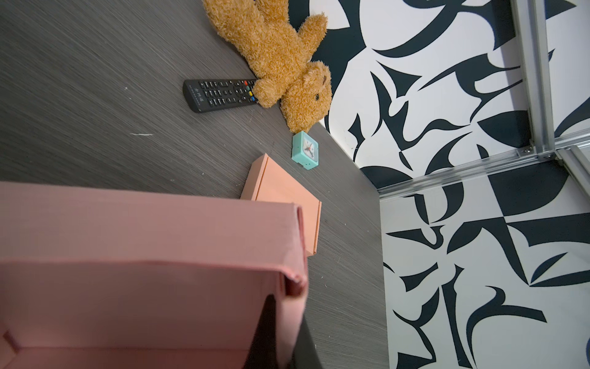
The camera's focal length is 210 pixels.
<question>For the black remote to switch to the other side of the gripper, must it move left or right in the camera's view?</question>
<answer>Right.</answer>
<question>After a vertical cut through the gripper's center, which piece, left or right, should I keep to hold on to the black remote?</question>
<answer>Left.</answer>
